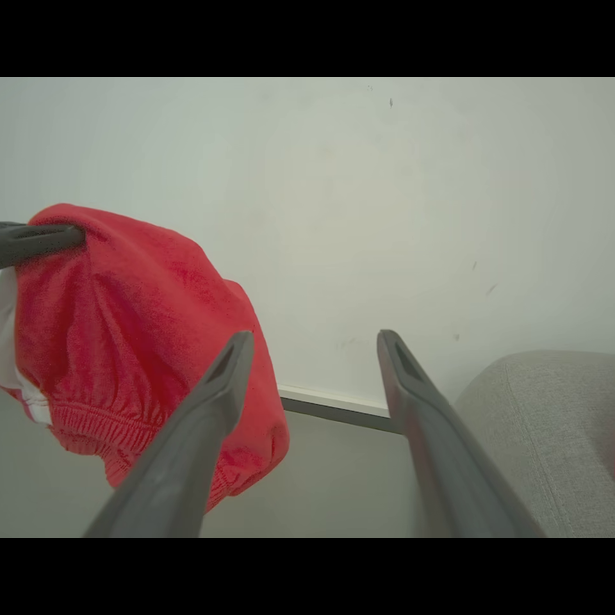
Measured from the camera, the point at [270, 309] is 59.9 cm away.
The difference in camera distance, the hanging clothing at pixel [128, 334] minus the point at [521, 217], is -22.3 cm.
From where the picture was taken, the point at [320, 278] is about 54.2 cm away.
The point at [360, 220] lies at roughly 48.3 cm from the camera.
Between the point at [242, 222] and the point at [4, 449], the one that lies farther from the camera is the point at [4, 449].
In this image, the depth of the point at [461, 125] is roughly 39.6 cm.
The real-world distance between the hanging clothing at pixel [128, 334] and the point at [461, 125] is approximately 44.1 cm.
